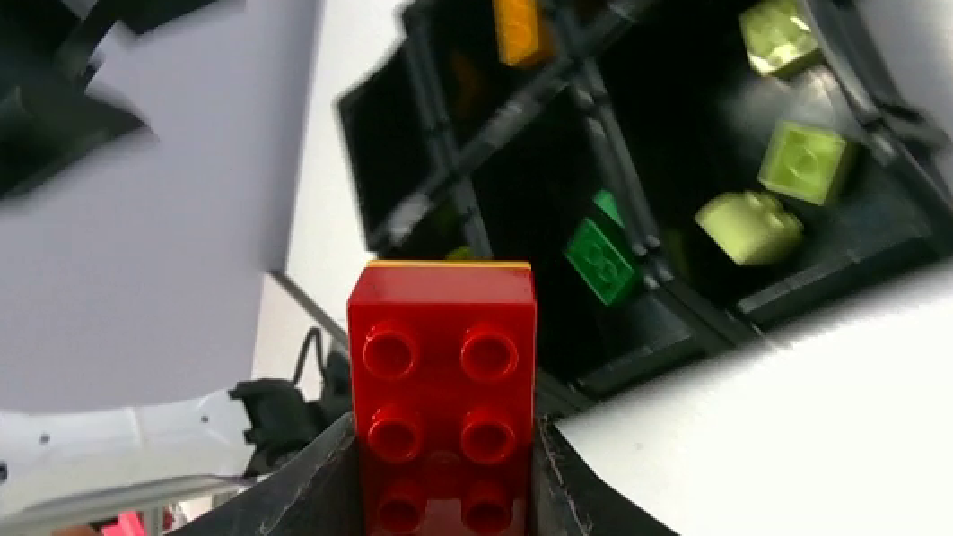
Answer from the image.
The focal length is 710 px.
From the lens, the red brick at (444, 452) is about 134 mm away.
